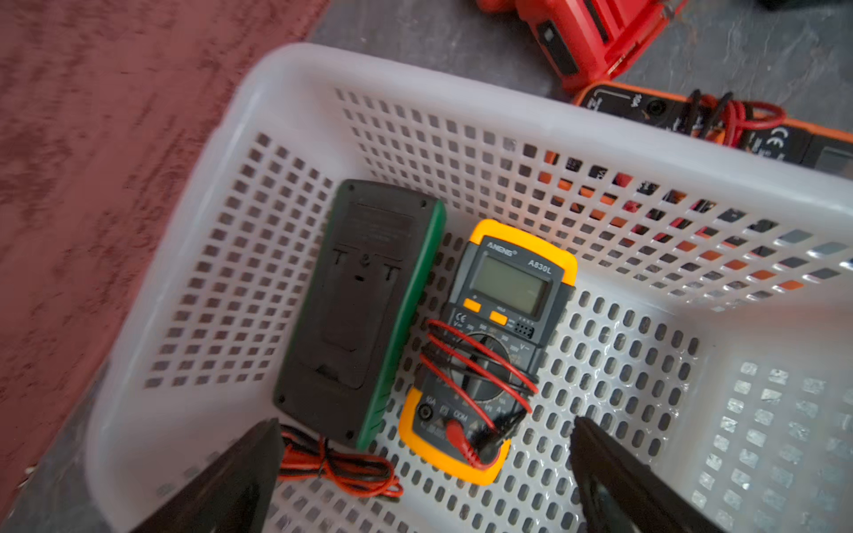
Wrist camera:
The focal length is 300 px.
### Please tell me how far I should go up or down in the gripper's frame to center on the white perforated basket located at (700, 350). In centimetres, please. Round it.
Go 4 centimetres down.

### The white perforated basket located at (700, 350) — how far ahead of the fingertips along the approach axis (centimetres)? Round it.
Close to 8 centimetres.

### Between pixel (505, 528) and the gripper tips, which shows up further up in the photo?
In the photo, the gripper tips appear further up.

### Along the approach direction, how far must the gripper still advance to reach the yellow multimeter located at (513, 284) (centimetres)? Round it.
Something like 10 centimetres.

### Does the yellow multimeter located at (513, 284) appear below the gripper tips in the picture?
No.

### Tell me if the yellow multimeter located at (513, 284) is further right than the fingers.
Yes

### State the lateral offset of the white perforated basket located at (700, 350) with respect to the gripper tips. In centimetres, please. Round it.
Approximately 17 centimetres to the right.

